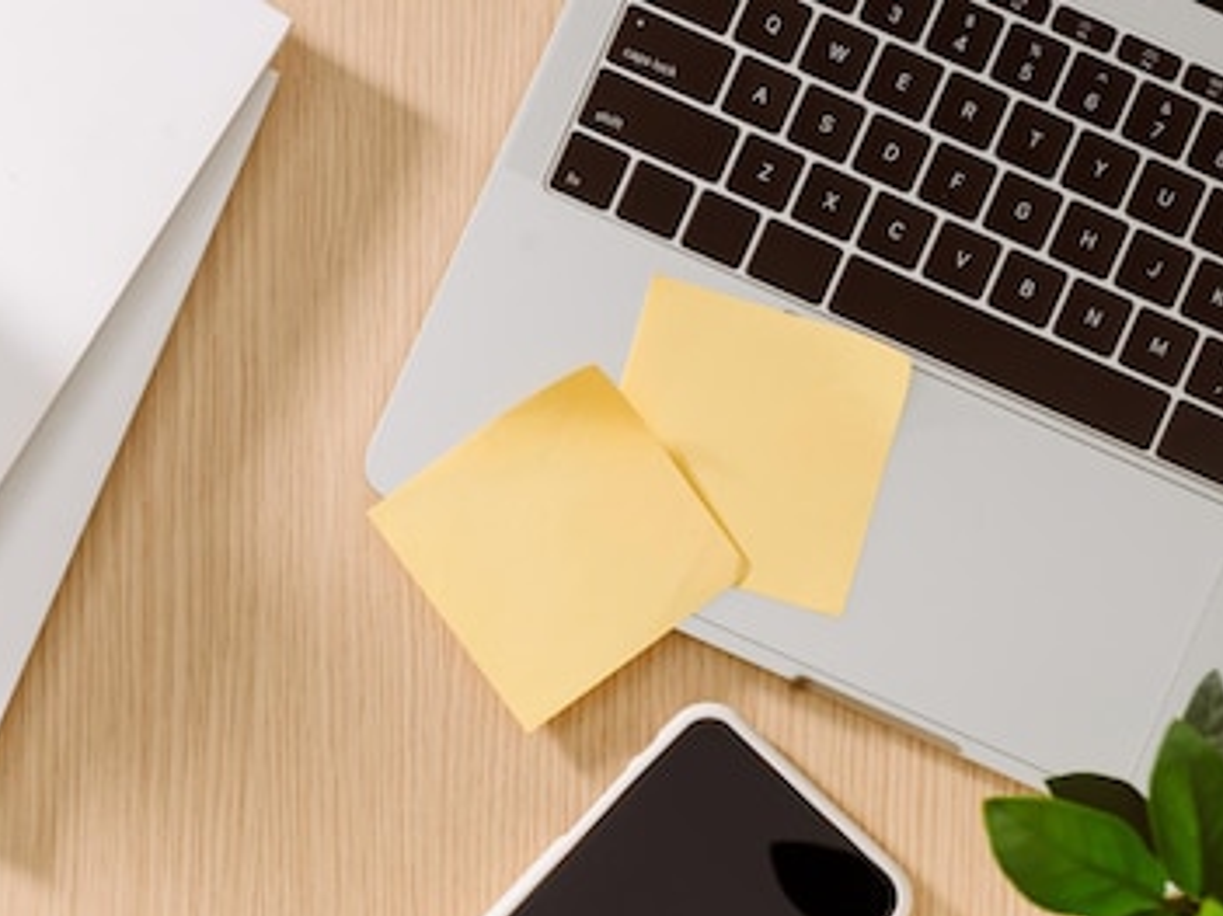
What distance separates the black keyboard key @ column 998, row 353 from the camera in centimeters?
89.5 centimeters

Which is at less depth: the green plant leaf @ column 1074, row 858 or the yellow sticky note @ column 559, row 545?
the green plant leaf

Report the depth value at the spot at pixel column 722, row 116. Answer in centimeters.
89.7 centimeters

